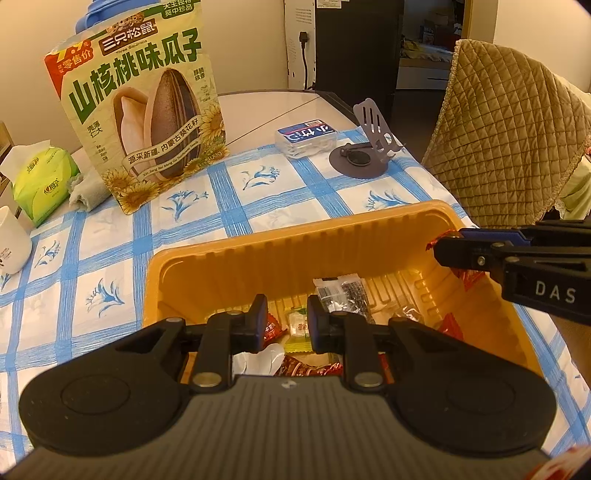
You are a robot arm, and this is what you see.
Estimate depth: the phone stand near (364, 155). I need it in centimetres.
39.6cm.
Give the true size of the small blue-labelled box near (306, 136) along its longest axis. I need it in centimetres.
9.5cm.
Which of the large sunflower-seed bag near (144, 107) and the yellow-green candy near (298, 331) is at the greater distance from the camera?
The large sunflower-seed bag.
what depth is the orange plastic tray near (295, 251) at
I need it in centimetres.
22.4cm.
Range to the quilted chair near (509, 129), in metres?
0.475m.
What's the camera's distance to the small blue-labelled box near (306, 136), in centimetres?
38.6cm.
